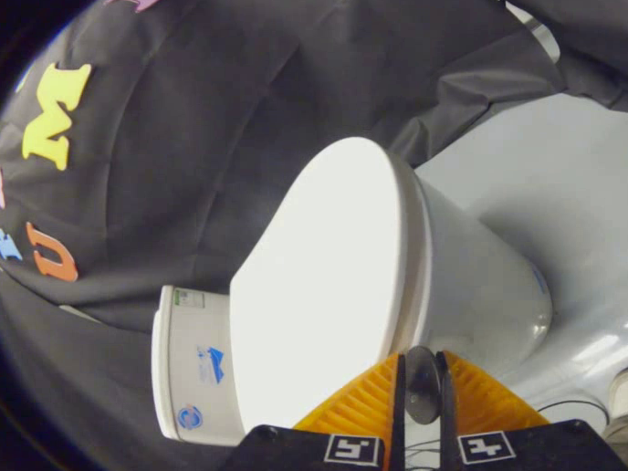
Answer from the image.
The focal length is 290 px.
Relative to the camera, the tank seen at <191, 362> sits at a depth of 467 mm.
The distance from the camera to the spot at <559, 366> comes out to 317 mm.
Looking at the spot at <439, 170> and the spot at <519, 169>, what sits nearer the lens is the spot at <519, 169>.
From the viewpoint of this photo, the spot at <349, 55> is 696 mm away.
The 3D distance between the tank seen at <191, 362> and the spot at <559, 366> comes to 661 mm.
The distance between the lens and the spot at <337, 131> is 907 mm.
